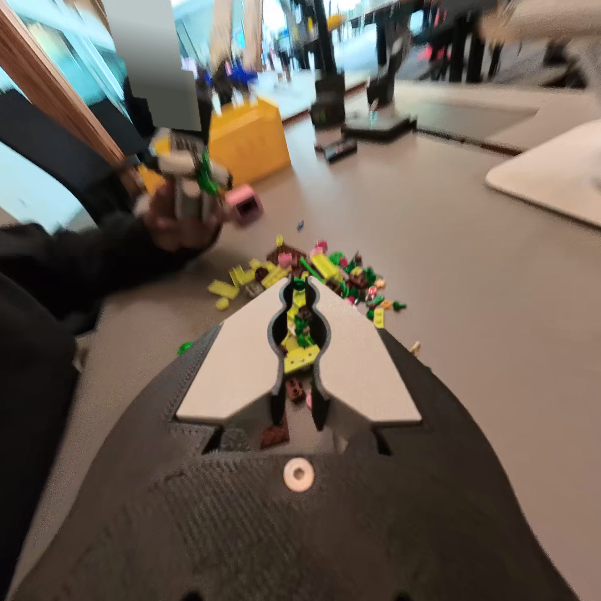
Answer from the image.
> Next, the distance between the spot at <366, 139> and the spot at <37, 419>.
A: 28.4 centimeters B: 60.8 centimeters C: 130.0 centimeters
B
> Next, the distance between the spot at <299, 7> and the spot at <29, 119>.
A: 428.0 centimeters B: 679.8 centimeters C: 1079.7 centimeters
A
> Next, the distance between the spot at <456, 429> and the spot at <542, 258>.
A: 10.0 centimeters B: 23.0 centimeters C: 15.2 centimeters D: 34.9 centimeters
B
